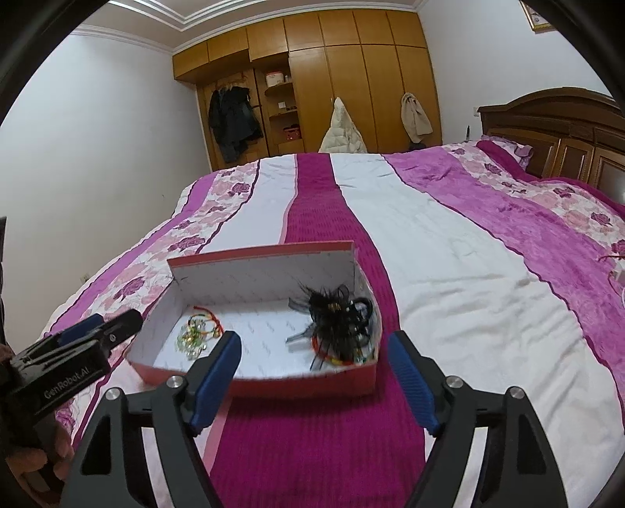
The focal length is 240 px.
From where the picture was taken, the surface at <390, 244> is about 43.1cm away.
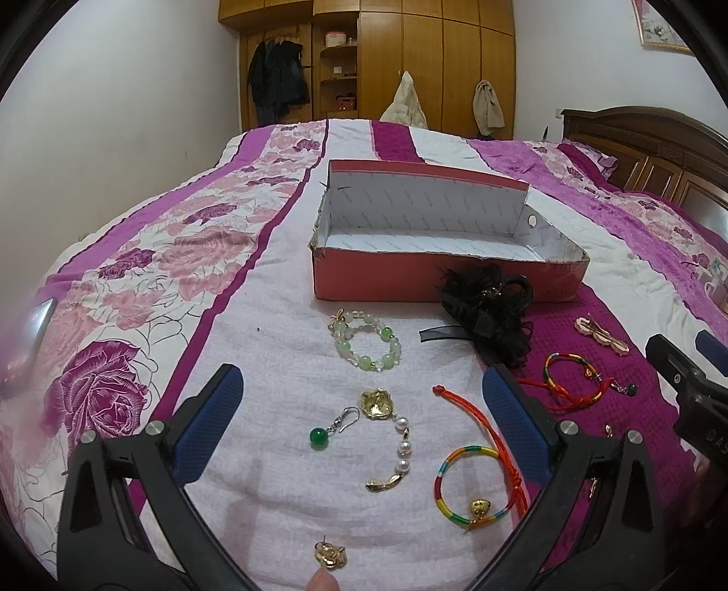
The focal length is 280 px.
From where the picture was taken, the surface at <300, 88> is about 235.5cm away.
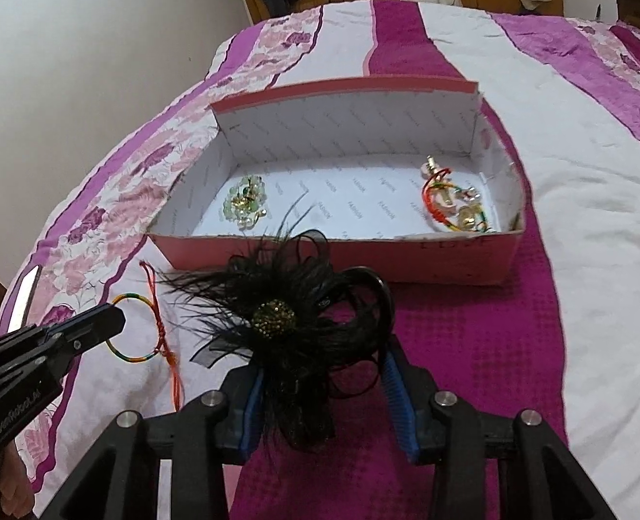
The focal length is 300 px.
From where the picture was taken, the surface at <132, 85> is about 138.0cm away.
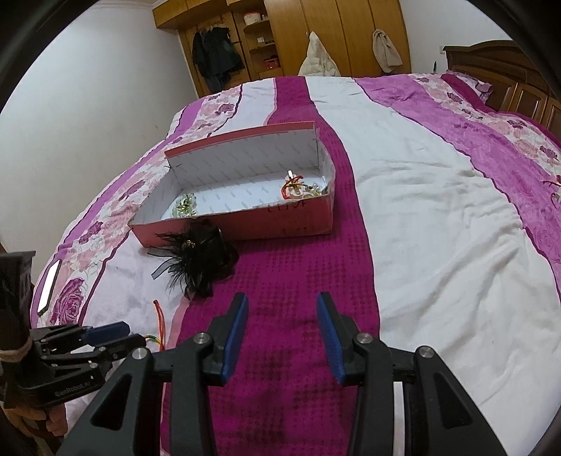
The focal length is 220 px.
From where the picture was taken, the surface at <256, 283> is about 20.2cm away.
